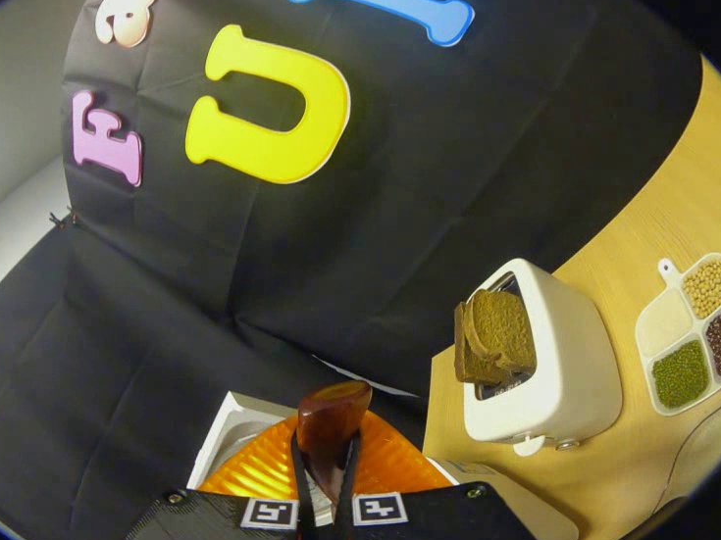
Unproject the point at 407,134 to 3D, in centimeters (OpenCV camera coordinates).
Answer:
(7.9, -23.9, 45.3)

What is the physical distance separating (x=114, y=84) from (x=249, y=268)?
62.9 cm

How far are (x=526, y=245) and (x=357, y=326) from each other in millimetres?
412

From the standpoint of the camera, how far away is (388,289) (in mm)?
634

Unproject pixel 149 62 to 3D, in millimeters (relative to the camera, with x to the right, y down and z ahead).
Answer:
(-414, -504, 404)

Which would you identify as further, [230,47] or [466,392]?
[230,47]

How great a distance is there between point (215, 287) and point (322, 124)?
49.7 cm

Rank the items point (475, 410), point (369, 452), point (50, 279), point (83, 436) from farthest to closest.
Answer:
point (50, 279), point (83, 436), point (475, 410), point (369, 452)

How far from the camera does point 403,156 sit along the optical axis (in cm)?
47.9

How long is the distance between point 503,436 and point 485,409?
44mm

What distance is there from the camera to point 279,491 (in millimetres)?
70

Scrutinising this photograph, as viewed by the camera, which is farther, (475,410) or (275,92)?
(275,92)

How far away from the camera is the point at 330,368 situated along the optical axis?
829mm

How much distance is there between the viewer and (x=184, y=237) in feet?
2.082

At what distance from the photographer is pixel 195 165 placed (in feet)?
1.766

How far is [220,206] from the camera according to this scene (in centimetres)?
58.3

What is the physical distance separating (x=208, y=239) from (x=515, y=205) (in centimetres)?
61.4

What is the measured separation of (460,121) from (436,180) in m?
0.123

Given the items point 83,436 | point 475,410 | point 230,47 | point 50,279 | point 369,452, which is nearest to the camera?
point 369,452

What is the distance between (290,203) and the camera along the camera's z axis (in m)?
0.565

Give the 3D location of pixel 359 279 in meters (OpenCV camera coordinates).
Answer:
(-0.001, 0.022, 0.636)

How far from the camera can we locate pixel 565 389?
20.7 centimetres

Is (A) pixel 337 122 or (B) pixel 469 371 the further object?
(A) pixel 337 122
